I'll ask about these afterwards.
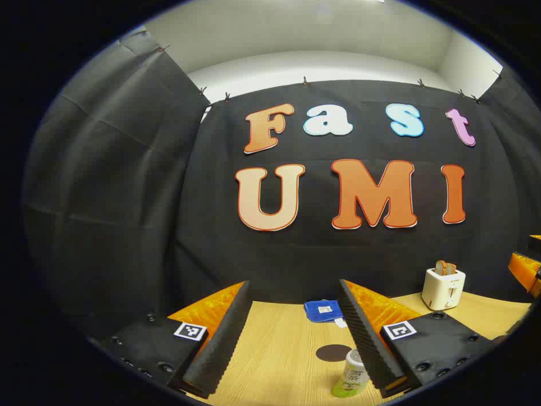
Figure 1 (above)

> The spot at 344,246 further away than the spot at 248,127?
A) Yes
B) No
B
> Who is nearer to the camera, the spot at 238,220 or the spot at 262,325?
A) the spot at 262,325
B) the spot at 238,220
A
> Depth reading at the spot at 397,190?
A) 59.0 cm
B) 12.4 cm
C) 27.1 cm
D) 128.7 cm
A
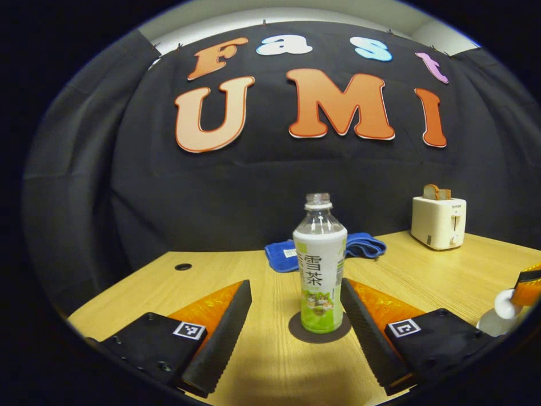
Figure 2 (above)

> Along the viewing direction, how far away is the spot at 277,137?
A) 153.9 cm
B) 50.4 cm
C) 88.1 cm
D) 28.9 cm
B
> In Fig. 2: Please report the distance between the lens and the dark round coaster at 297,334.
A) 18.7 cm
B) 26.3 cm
A
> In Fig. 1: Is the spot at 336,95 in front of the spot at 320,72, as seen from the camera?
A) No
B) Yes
B
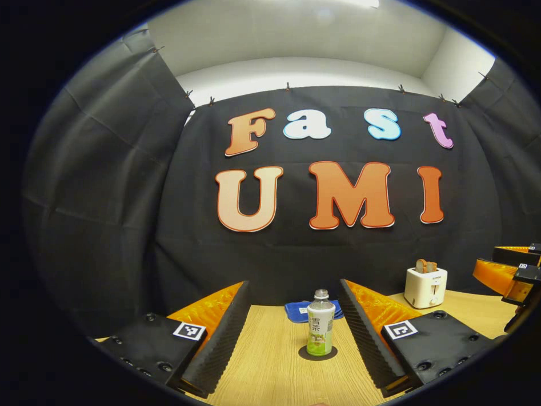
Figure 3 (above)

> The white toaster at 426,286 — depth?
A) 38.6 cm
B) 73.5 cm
A
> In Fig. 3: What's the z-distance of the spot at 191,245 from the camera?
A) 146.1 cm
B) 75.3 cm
B
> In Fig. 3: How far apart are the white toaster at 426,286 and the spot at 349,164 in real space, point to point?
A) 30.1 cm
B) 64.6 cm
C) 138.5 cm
B
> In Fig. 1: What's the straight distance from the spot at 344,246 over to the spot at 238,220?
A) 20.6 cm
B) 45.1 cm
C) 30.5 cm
B
